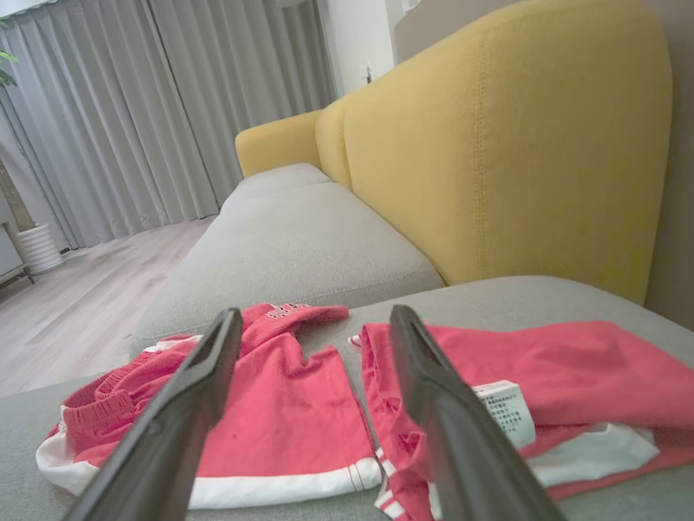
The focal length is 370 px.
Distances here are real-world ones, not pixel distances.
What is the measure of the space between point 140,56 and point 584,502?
3922 mm

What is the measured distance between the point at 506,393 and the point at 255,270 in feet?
1.747

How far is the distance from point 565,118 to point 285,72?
3.282 metres

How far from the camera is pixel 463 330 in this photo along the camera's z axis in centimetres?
27.4

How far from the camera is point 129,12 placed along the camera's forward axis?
9.691 feet

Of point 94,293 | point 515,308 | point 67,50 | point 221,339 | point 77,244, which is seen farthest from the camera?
point 77,244

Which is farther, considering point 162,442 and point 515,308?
point 515,308

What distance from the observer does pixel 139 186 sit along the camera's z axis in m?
3.369

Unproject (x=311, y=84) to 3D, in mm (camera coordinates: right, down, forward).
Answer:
(-326, -1573, 3376)

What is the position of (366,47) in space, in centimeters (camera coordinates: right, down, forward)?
(10.3, -115.0, 206.6)

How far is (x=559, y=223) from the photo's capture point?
0.545 meters

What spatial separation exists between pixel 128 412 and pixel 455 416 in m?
0.304

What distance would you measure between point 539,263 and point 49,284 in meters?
2.997

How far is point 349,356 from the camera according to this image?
1.110 ft

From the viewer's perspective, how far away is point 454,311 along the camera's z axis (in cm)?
39.7

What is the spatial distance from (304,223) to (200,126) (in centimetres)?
293.4

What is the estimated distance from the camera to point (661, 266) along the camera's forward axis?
1.976ft

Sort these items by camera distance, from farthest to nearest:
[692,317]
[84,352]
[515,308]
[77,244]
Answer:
[77,244] > [84,352] > [692,317] > [515,308]

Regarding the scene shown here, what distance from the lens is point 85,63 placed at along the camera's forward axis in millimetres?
2998

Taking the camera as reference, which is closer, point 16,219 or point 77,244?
point 16,219

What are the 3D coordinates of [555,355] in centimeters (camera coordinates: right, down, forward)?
(13.6, 6.3, 24.7)

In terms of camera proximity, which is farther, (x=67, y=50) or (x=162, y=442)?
(x=67, y=50)

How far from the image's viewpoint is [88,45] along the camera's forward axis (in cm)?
296.3
